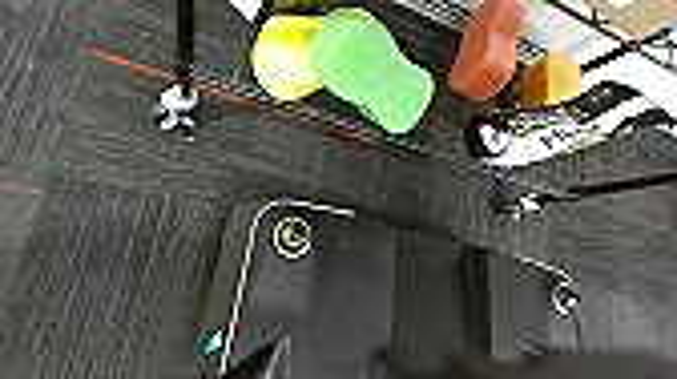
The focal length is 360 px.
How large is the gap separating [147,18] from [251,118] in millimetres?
279

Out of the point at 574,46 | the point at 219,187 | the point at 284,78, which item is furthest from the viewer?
the point at 574,46

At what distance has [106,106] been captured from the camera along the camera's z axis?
0.661 metres

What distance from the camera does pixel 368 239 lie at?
1.792 feet

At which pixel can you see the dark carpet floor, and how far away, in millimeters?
(90, 251), 608 millimeters

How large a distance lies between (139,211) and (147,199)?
0.026m

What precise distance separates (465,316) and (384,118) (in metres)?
0.361

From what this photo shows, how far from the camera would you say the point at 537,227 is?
3.298 feet

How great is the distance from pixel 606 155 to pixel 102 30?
1.363 m

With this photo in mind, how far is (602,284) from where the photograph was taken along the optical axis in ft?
3.356

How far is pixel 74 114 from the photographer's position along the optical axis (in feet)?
2.093

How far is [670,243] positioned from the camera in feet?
3.815

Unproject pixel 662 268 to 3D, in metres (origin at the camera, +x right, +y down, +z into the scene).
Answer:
(1.035, 0.217, 1.128)

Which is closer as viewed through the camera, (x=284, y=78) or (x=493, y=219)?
(x=284, y=78)

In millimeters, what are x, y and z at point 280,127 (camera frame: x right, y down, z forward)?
(-117, -158, 788)

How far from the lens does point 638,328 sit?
104.1cm

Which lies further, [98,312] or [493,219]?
[493,219]

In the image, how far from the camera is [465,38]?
0.763 metres
